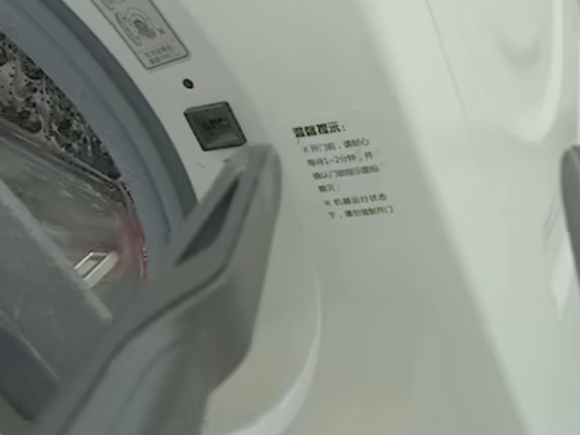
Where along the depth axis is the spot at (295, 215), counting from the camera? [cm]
30.1

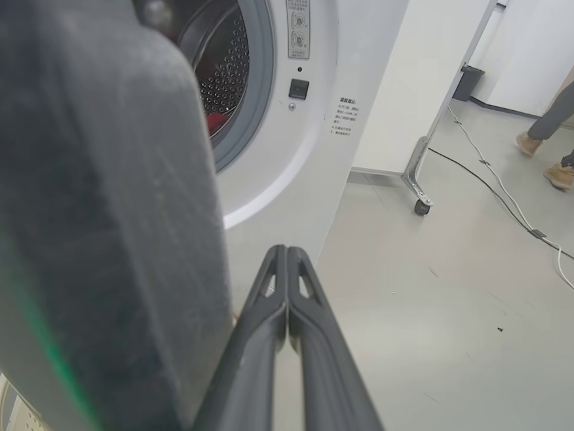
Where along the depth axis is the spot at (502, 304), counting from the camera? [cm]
84.8

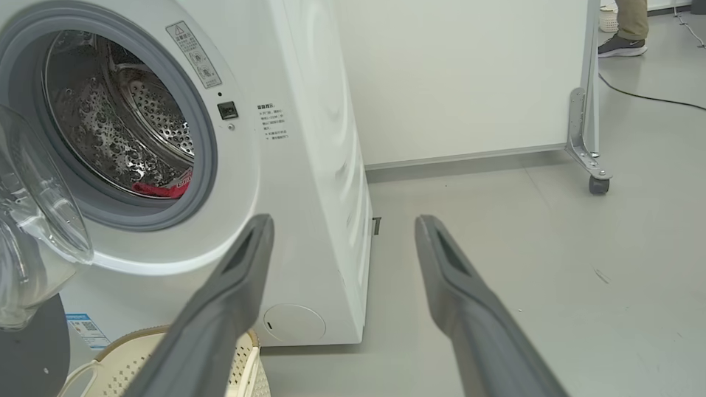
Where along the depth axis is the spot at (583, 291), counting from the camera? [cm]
69.2

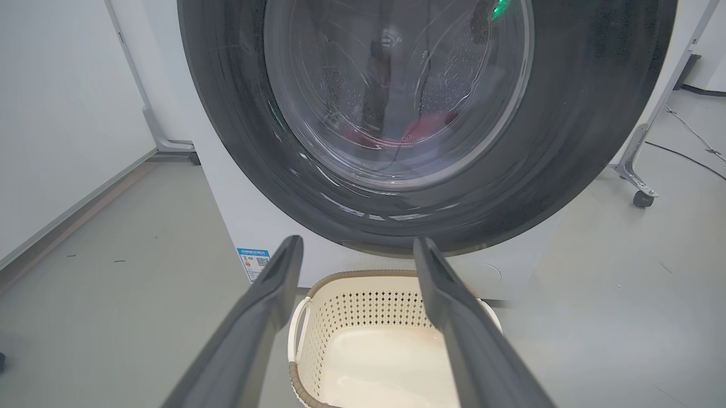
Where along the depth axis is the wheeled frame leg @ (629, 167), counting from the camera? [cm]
96.6

